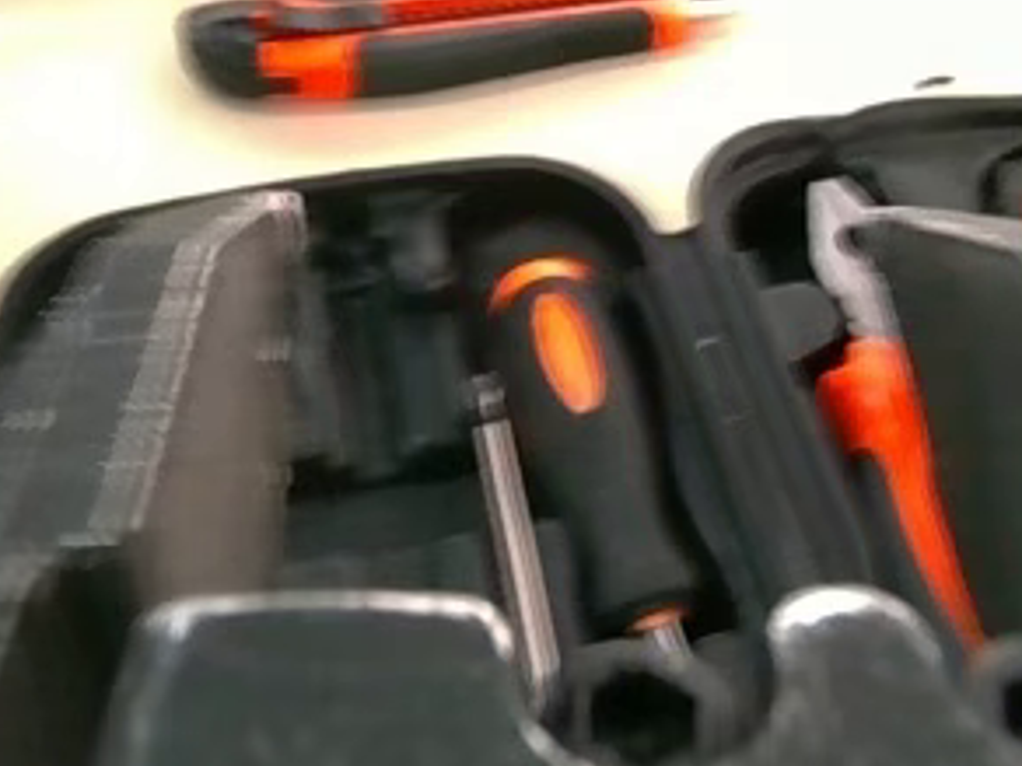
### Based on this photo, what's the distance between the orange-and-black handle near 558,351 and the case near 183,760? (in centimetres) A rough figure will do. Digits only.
22

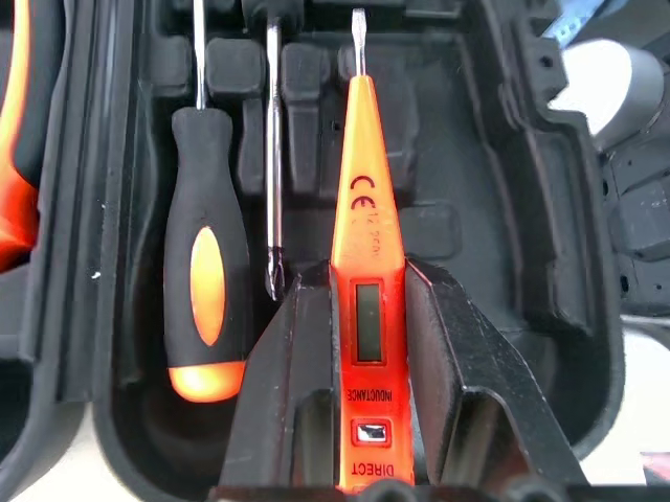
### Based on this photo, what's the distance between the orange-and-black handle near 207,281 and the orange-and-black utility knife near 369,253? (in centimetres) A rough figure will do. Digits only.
4

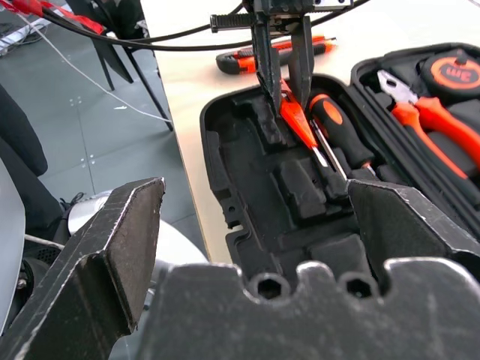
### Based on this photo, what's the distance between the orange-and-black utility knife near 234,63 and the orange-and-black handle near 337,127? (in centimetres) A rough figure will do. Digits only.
15

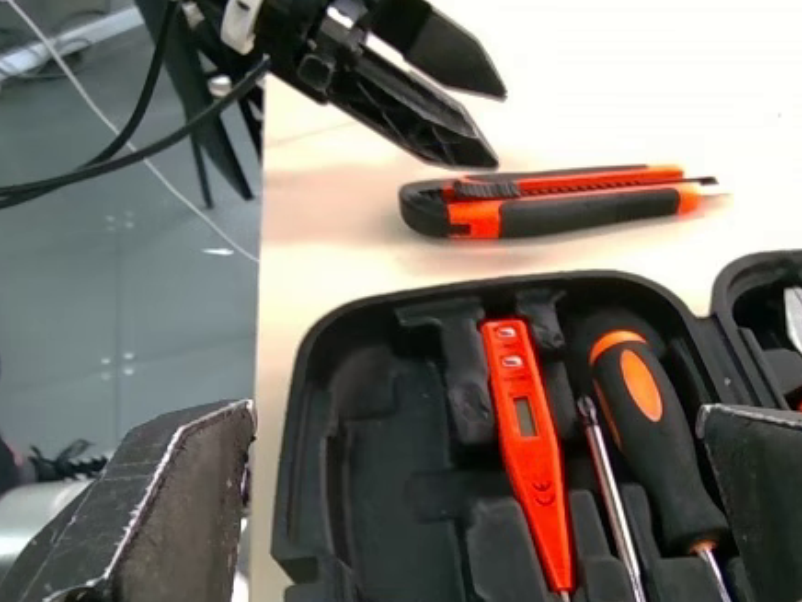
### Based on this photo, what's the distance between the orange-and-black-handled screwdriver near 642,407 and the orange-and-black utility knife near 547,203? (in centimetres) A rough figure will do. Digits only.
13

